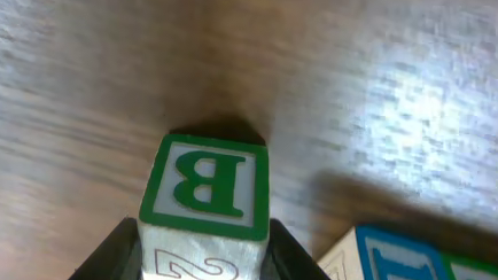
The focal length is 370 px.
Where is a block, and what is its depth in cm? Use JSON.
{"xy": [203, 216], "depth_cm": 8.1}
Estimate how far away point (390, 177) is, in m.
0.103
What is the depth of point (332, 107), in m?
0.091
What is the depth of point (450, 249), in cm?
12.0
